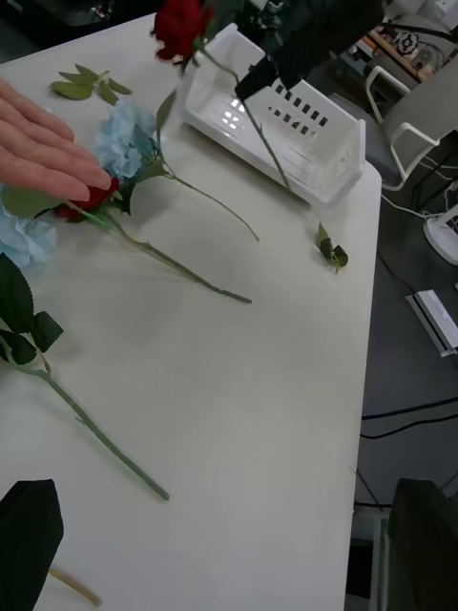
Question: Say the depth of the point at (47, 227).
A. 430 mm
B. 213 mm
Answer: A

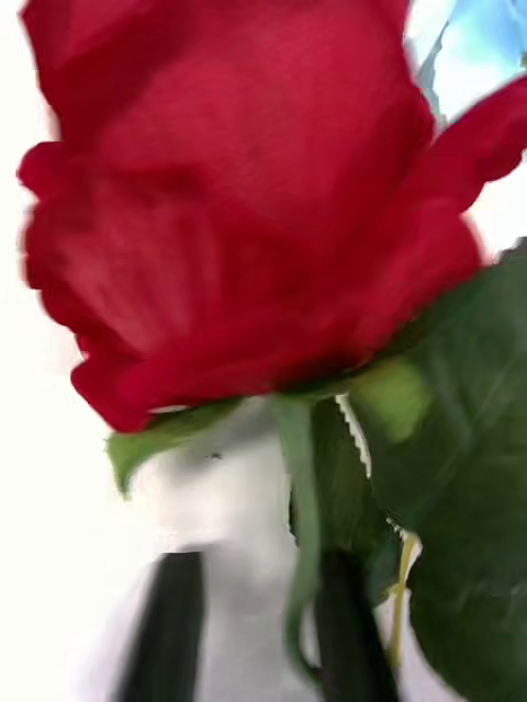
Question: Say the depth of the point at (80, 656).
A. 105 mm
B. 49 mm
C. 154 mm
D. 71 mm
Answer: A

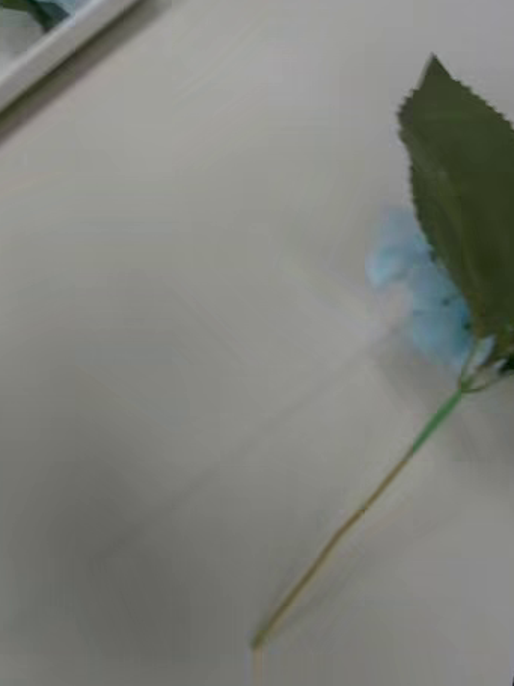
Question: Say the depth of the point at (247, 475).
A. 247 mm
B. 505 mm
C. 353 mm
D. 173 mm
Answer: C

